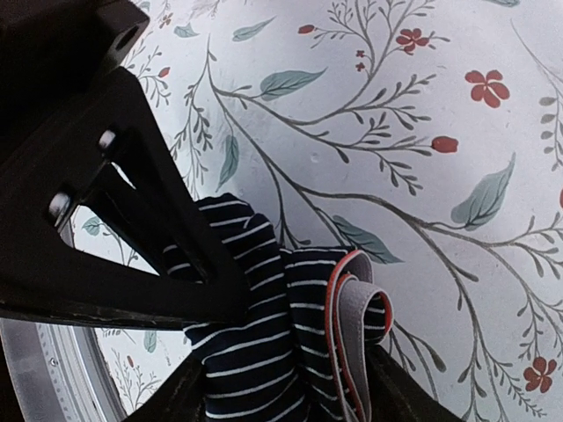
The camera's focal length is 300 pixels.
I want to know how far the point at 522,56 is from the camera.
Answer: 7.8 centimeters
Tell me how far into the scene the point at 467,56 sits, measured from the camera.
Answer: 8.9 centimeters
The point at 472,124 is it farther from camera than the point at 186,136? (Y/N)
Answer: N
